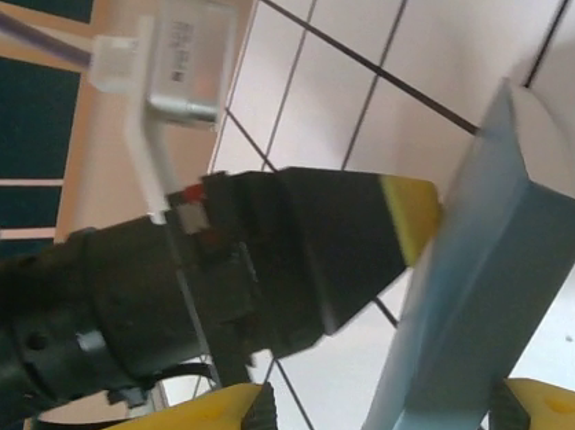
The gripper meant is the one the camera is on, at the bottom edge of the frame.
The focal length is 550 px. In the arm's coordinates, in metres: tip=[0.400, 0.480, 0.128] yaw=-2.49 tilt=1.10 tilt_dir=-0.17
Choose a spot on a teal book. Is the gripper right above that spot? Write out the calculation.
Teal book: at (461, 286)
Spot straight below the gripper: (412, 406)
Offset right in the image ≈ 0.017 m
Offset up in the image ≈ 0.020 m
Image right, in the arm's axes = (cos(yaw), sin(yaw)) = (cos(-2.49), sin(-2.49)) = (-0.795, -0.606)
Image up, in the arm's axes = (-sin(yaw), cos(yaw)) = (0.606, -0.795)
Move = offset right · image right + offset up · image up = 0.017 · (-0.795, -0.606) + 0.020 · (0.606, -0.795) = (-0.001, -0.026) m
Goal = tip + move = (0.400, 0.480) + (-0.001, -0.026) = (0.399, 0.454) m
Distance to move = √((-0.001)² + (-0.026)²) = 0.026 m
Lined up (within 0.02 m)? 0.026 ≥ 0.02, so no
